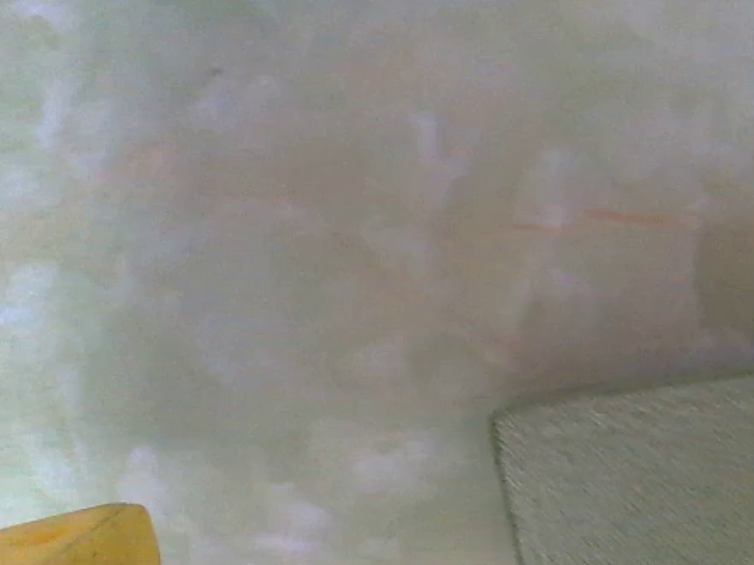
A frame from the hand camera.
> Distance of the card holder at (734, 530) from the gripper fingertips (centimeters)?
4.0 cm.
